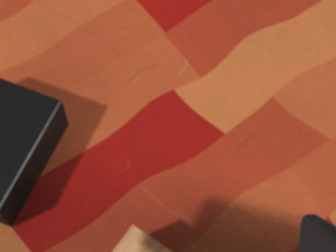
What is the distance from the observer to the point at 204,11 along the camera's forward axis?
1.011ft

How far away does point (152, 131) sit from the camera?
270 mm

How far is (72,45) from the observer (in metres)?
0.29

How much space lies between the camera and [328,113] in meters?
0.28

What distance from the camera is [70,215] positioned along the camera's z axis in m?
0.25

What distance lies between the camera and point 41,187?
25.4cm

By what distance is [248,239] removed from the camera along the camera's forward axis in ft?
0.80

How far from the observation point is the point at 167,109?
276mm

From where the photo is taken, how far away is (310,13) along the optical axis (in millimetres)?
309
